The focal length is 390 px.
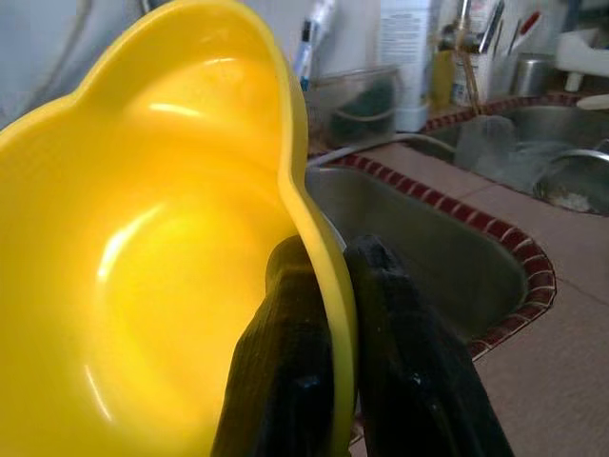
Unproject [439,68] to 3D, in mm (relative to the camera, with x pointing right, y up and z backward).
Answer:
(218, 260, -625)

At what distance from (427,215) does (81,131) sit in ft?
1.17

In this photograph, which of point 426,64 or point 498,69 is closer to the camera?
point 426,64

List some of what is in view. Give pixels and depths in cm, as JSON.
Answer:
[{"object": "yellow bowl", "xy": [143, 248], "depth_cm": 14.0}]

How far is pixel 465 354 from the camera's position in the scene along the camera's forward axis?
6.1 cm

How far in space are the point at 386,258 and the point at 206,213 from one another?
7.7cm

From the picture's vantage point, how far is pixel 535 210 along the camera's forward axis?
36.7 centimetres

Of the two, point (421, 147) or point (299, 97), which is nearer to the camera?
point (299, 97)

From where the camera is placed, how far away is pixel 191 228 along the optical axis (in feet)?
0.45

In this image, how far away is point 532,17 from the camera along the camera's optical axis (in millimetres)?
658

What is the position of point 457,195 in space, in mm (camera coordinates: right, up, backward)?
(159, 33, -402)

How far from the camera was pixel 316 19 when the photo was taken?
437 millimetres

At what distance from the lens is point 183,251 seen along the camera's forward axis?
5.37 inches

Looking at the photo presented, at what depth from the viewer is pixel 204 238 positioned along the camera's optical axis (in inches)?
5.30

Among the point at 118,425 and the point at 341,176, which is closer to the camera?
the point at 118,425

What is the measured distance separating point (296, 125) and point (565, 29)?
2.869 feet

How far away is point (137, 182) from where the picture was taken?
0.14 metres

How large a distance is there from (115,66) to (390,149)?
44.3cm
